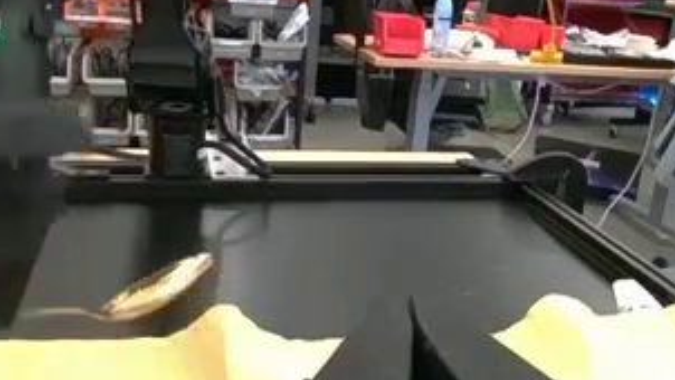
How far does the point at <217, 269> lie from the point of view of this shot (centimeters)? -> 54.2 centimeters or so.
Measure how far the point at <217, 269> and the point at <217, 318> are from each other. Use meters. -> Around 0.141 meters.
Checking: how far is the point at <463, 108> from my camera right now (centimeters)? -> Looks like 343.8 centimeters.
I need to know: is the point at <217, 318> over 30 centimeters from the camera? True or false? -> True
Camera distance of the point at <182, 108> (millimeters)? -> Roughly 687 millimeters.
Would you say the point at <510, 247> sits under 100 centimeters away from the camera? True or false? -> True
